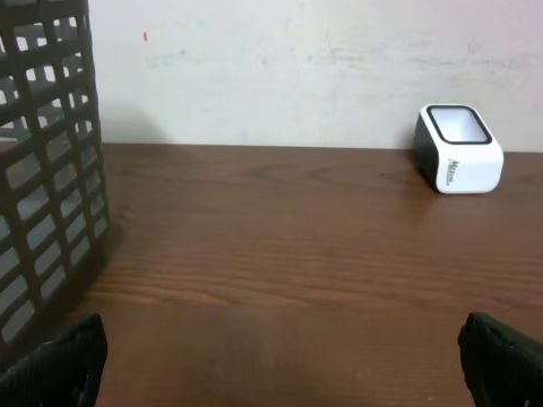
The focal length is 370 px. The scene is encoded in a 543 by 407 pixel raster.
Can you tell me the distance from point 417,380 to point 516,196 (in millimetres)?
343

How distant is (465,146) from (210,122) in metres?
0.376

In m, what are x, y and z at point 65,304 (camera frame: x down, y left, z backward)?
(0.088, 0.180, -0.322)

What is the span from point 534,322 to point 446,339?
0.084 metres

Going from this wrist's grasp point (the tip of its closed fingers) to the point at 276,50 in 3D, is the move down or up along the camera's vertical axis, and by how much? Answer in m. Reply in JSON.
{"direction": "up", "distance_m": 0.258}

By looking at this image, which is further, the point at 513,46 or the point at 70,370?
the point at 513,46

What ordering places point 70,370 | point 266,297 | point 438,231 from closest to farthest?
point 70,370, point 266,297, point 438,231

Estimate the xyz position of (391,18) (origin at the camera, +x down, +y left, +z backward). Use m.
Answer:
(-0.260, -0.169, -0.509)

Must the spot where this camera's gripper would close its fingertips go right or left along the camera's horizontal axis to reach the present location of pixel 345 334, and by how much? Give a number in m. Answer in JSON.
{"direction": "right", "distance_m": 0.059}

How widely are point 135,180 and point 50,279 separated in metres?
0.224

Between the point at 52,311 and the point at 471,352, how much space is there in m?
0.329

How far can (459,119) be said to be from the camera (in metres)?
0.505

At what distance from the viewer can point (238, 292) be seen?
0.335 m

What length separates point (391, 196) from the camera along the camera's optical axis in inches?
18.90

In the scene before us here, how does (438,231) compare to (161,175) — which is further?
(161,175)

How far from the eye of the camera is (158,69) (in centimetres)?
55.6

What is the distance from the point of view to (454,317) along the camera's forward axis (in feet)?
1.011

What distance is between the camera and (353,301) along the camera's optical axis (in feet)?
1.067

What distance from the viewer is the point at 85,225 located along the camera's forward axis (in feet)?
1.141

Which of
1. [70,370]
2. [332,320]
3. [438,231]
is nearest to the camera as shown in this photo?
[70,370]

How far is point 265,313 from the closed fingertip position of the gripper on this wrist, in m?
0.226

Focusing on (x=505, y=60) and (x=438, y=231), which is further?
(x=505, y=60)

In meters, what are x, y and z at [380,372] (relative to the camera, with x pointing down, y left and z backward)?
(0.124, -0.080, -0.266)

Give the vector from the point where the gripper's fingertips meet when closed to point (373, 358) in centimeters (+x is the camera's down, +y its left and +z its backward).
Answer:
(8.4, -7.6, -18.0)

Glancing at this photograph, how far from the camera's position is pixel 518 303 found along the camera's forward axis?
32.0 cm

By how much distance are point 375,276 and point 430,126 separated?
0.252 meters

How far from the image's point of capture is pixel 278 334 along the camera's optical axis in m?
0.296
